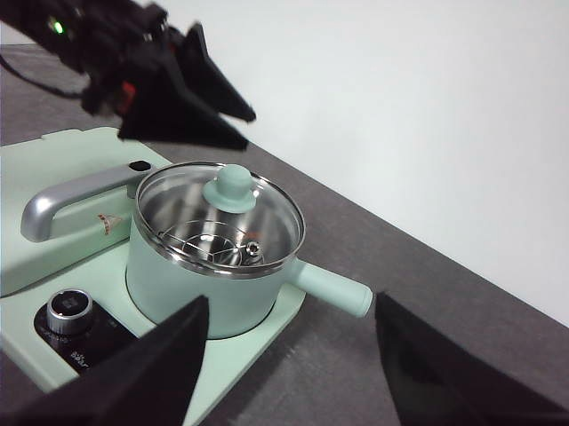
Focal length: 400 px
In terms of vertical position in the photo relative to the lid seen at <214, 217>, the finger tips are further down.
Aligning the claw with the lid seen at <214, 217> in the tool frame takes 0.083 m to the left and 0.090 m down.
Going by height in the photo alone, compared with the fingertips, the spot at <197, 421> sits lower.
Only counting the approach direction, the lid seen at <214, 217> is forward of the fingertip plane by 0.295 m.
